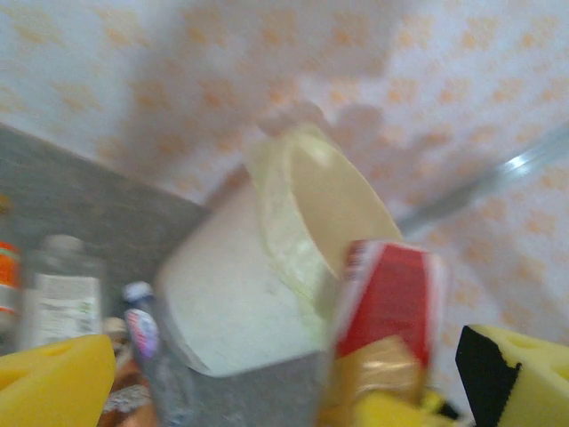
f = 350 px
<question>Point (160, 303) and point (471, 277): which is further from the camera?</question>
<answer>point (471, 277)</answer>
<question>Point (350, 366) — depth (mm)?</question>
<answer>~210 millimeters</answer>
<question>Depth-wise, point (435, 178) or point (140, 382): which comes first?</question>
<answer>point (140, 382)</answer>
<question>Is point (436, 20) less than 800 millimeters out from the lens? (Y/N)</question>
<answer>Y</answer>
